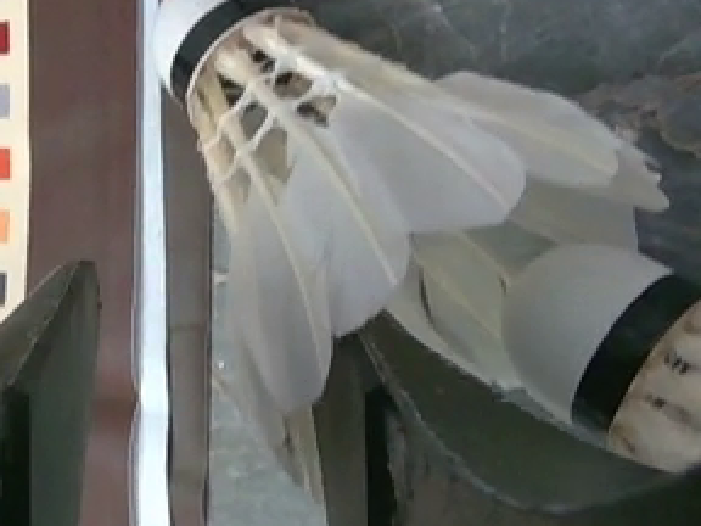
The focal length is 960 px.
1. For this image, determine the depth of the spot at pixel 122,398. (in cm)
19.9 cm
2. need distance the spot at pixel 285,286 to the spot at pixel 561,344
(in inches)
1.7 in
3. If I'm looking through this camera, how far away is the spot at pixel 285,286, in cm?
12.2 cm
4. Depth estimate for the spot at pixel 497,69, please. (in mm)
161 mm
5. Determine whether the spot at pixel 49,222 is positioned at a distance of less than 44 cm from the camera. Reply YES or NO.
YES
